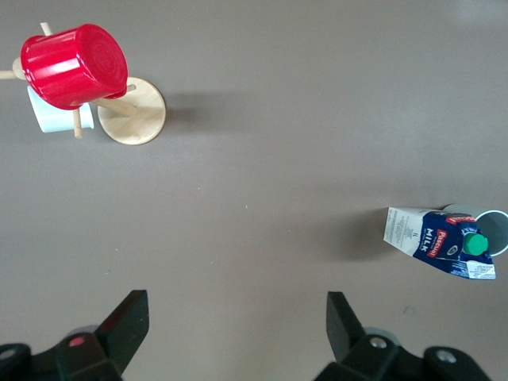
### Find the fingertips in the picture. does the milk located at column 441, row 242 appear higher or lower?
Higher.

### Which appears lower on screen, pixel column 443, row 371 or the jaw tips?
Pixel column 443, row 371.

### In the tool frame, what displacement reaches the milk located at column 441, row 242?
293 millimeters right, then 38 millimeters down, then 300 millimeters forward.

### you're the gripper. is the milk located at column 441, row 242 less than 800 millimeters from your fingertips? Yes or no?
Yes.

